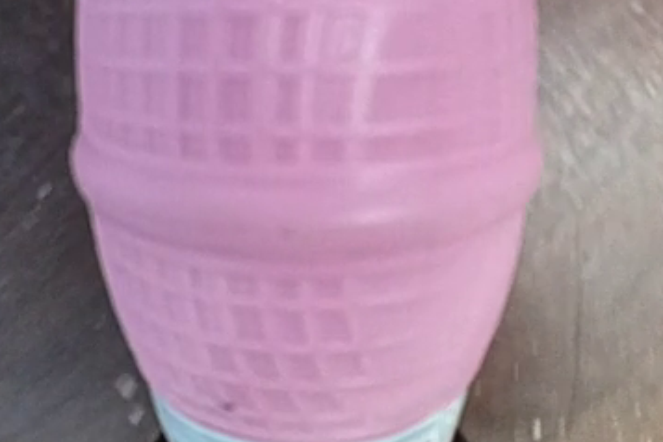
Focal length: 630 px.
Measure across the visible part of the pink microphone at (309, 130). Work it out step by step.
Real size ≈ 3.9 cm
Edge pixels: (80, 130), (533, 130)
Apparent size = 533 − 80 = 453 px
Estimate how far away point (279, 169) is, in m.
0.043
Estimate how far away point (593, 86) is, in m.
0.087
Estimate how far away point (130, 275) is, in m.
0.050
